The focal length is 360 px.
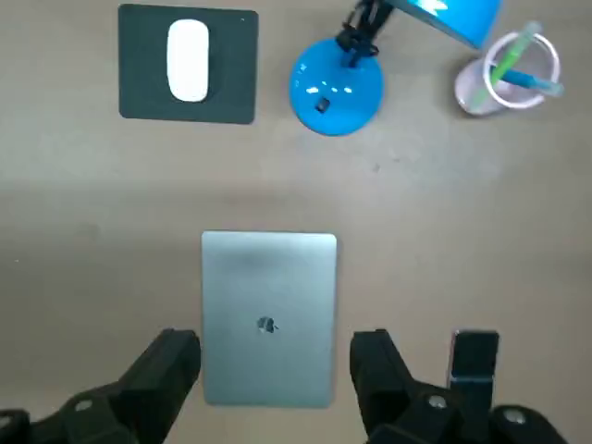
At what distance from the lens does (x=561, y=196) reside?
549 millimetres

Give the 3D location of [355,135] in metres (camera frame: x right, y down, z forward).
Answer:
(0.086, -0.137, 0.542)

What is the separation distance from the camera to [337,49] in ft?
1.682

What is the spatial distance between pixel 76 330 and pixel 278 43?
566 mm

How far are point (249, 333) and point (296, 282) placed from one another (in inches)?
4.59

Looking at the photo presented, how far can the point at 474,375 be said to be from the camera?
59.2 cm

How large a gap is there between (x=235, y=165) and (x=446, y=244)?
13.88 inches

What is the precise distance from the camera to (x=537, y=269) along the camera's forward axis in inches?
22.29

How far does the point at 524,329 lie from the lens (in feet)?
1.905

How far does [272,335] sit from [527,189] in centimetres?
46.3

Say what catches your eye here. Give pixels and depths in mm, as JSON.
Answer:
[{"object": "black phone", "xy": [476, 356], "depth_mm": 587}, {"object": "white mouse", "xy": [188, 60], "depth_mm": 506}, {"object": "closed silver laptop", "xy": [269, 304], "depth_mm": 578}]

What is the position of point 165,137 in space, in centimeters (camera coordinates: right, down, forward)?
(-20.5, -13.6, 54.7)

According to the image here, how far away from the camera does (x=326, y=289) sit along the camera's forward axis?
57.3cm

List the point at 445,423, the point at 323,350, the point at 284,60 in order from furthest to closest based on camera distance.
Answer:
the point at 323,350, the point at 284,60, the point at 445,423

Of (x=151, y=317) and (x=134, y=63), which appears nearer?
(x=134, y=63)

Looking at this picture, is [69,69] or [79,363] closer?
[69,69]

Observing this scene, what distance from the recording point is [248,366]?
595 millimetres

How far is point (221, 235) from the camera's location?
56.3 cm
